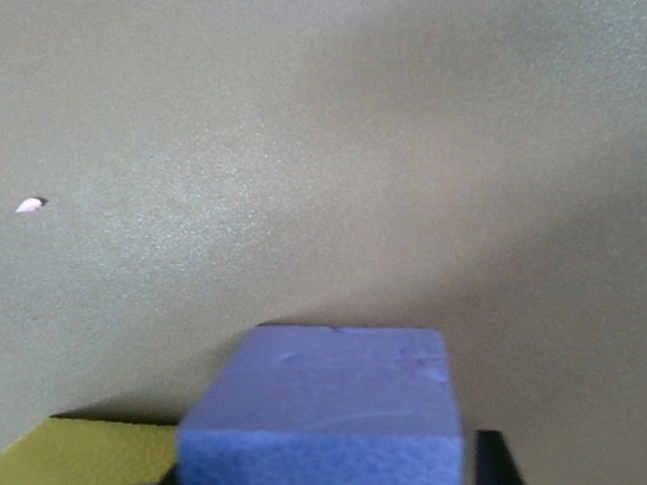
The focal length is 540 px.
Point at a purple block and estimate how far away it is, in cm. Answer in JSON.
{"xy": [320, 447], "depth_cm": 11.0}
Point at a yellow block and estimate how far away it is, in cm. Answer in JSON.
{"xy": [60, 471], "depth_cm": 15.3}
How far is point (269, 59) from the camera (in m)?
0.152
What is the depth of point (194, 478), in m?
0.113
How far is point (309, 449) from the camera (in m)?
0.110
